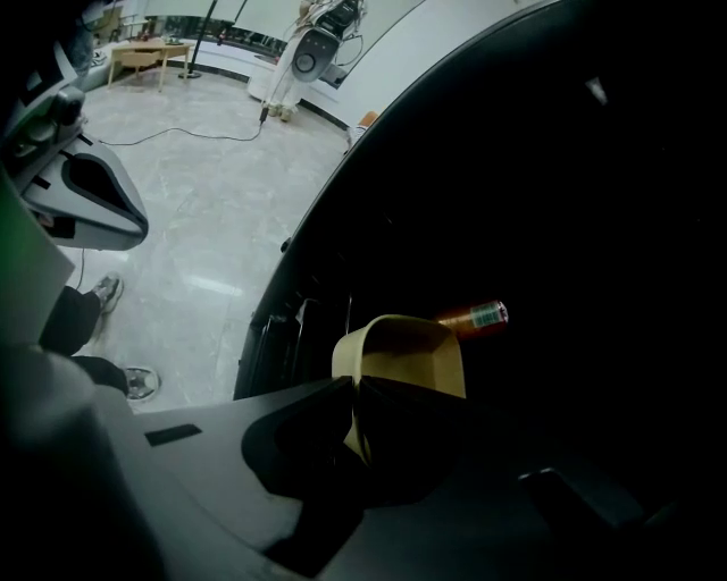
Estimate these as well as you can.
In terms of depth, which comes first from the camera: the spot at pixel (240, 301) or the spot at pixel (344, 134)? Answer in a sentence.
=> The spot at pixel (240, 301) and the spot at pixel (344, 134) differ in depth, and the closer of them is the spot at pixel (240, 301).
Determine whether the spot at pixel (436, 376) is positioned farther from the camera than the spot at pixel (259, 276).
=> No
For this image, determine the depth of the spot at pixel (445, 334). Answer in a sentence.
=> In this image, the depth of the spot at pixel (445, 334) is roughly 18.2 cm.
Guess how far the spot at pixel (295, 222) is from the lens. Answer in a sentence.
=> The range from the camera to the spot at pixel (295, 222) is 87.6 cm.
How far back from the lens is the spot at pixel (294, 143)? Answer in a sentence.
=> Relative to the camera, the spot at pixel (294, 143) sits at a depth of 108.8 cm.
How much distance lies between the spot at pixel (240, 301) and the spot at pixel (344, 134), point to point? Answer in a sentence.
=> From the spot at pixel (240, 301) to the spot at pixel (344, 134) it is 230.8 cm.
